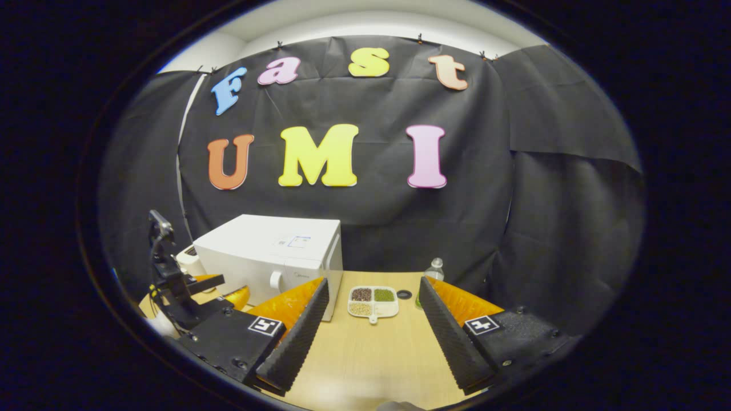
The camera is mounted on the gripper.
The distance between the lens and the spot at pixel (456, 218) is 28.9 inches.
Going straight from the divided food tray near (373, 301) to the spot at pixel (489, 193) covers 27.5 inches.
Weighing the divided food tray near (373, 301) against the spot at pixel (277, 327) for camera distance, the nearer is the spot at pixel (277, 327).
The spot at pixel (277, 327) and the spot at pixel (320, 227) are 19.8 inches apart.
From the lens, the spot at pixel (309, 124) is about 26.6 inches away.
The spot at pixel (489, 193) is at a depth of 26.9 inches.
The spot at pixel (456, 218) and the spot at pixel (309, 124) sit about 31.3 inches from each other.
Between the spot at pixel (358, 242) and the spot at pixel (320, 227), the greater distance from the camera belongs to the spot at pixel (358, 242).
